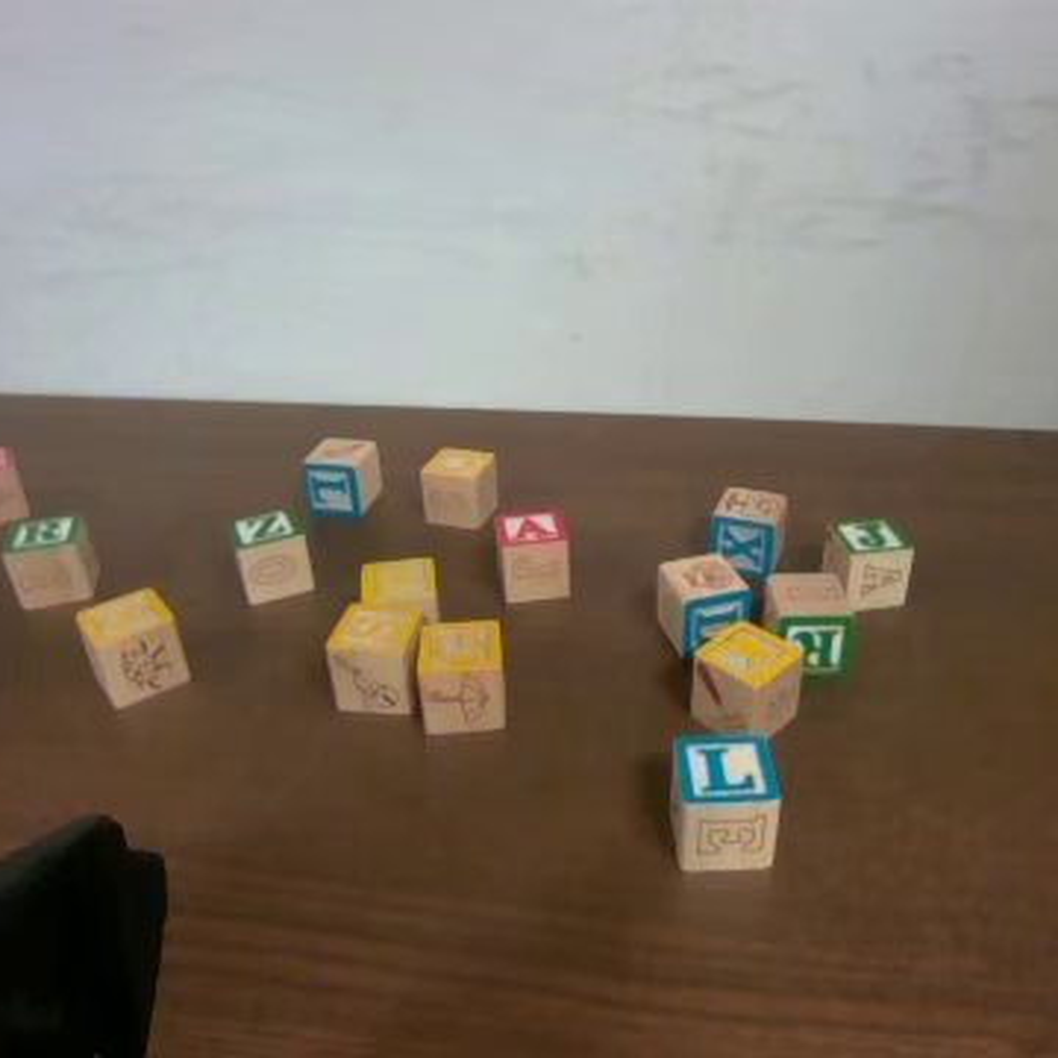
[request] Tell me if the cube seen at [456, 665] would slide into a 2 cm opening without touching the sides. Reply YES or NO.
[reply] NO
[request] Depth of the cube seen at [456, 665] from the viewer? Roughly is fine. Tell me briefly.
[reply] Looks like 35 cm.
